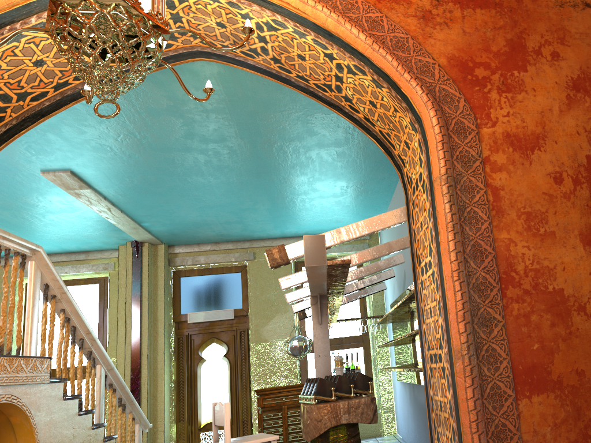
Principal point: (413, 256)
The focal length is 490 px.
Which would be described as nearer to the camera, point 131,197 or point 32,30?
point 32,30

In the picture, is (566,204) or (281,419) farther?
(281,419)

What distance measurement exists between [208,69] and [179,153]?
1.99 meters

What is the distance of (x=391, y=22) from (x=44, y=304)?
465 cm

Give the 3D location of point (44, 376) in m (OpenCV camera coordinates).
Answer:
(-3.68, 1.20, 4.92)

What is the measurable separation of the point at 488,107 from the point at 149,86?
3463 mm

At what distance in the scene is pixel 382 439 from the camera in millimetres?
9817

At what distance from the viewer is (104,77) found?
2334 mm

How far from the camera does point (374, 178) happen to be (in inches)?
314

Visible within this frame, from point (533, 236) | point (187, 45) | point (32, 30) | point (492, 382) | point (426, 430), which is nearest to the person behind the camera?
point (32, 30)

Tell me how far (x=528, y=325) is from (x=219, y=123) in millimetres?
4388

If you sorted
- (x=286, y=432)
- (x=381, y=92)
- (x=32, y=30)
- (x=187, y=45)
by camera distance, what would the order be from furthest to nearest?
(x=286, y=432), (x=187, y=45), (x=381, y=92), (x=32, y=30)

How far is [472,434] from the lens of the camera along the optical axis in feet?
9.69

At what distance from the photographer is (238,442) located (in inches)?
181

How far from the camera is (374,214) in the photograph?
9946mm

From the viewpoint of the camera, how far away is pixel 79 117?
5.24 meters

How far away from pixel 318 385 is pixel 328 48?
9.01 ft

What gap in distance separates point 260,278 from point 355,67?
7683 mm

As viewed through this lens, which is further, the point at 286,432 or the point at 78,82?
the point at 286,432

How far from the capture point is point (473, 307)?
318 cm

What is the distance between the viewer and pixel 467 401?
2998 mm

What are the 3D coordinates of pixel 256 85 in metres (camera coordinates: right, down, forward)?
(-1.64, -1.76, 5.04)

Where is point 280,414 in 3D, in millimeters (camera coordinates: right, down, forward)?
(-2543, 3074, 9577)
